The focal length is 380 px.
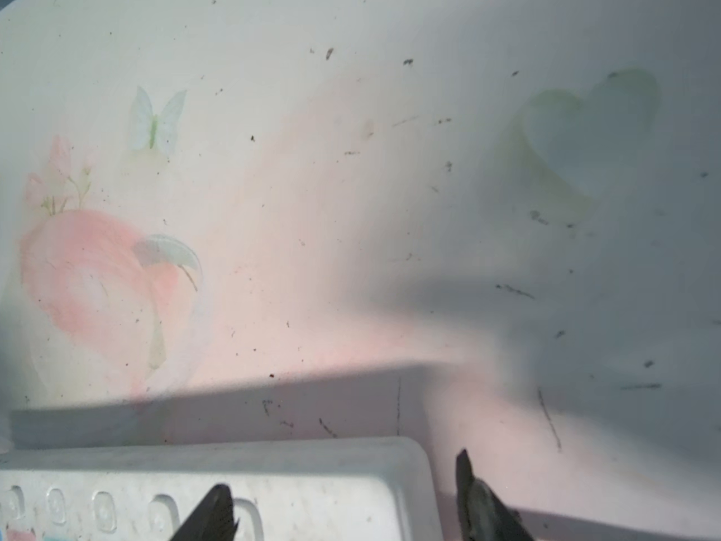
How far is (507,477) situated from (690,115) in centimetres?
11.0

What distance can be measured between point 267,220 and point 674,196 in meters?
0.139

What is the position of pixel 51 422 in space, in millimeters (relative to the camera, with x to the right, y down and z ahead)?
(-208, 96, 239)

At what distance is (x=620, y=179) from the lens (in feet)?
0.370

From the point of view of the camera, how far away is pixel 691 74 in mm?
107

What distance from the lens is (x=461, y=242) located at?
131 mm

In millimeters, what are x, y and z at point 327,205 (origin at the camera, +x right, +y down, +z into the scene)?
(-14, -24, 154)

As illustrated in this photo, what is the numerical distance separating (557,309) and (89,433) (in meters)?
0.262

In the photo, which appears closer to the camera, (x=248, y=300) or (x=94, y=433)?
(x=248, y=300)

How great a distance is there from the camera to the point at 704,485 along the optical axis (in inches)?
4.01

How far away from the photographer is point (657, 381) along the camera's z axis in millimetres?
107

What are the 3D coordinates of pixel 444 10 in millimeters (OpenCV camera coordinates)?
(29, -85, 136)

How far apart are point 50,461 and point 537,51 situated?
0.288 metres

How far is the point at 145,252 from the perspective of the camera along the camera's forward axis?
201mm

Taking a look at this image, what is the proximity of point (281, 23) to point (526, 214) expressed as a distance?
0.128 meters

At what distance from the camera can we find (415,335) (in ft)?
0.447

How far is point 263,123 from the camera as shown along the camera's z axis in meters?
0.169

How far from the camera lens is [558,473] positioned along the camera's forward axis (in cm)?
11.6

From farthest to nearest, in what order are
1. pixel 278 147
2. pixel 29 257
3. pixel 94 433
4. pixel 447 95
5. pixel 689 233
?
pixel 29 257 > pixel 94 433 > pixel 278 147 > pixel 447 95 > pixel 689 233

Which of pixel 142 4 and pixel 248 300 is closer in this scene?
pixel 248 300

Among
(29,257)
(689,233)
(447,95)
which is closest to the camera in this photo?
(689,233)

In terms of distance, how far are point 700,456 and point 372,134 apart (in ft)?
0.442

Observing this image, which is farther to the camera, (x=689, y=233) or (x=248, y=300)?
(x=248, y=300)
